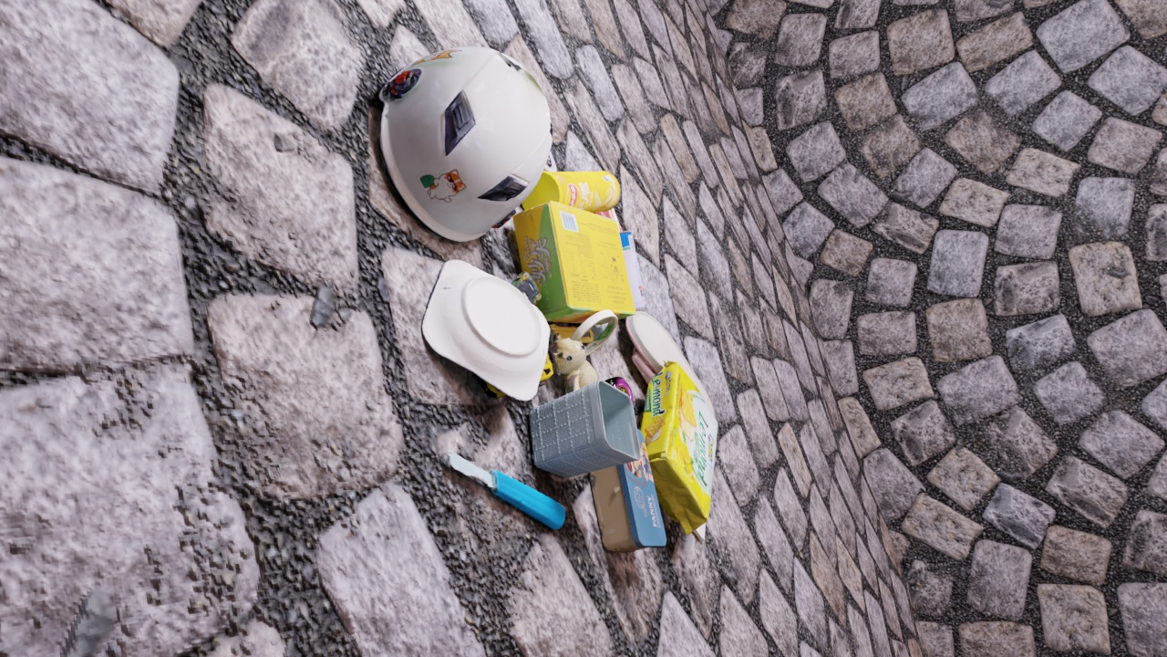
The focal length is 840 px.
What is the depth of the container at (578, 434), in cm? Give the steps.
Opposite edges: (530, 428), (638, 429)
Physical size: about 13.5 cm
Size in the image = sqrt((638 - 530)^2 + (429 - 428)^2) = 108 px
Depth = focal length * physical size / size in the image = 840 * 13.5 / 108 = 105.0 cm
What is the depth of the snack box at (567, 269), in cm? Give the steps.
Opposite edges: (519, 262), (626, 262)
Physical size: about 15.7 cm
Size in the image = 626 - 519 = 107 px
Depth = focal length * physical size / size in the image = 840 * 15.7 / 107 = 123.3 cm
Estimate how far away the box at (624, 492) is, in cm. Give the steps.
Opposite edges: (638, 431), (663, 546)
Physical size: about 16.2 cm
Size in the image = sqrt((663 - 638)^2 + (546 - 431)^2) = 118 px
Depth = focal length * physical size / size in the image = 840 * 16.2 / 118 = 115.3 cm
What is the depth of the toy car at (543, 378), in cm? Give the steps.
Opposite edges: (486, 393), (553, 361)
Physical size: about 9.2 cm
Size in the image = sqrt((553 - 486)^2 + (393 - 361)^2) = 74 px
Depth = focal length * physical size / size in the image = 840 * 9.2 / 74 = 104.4 cm
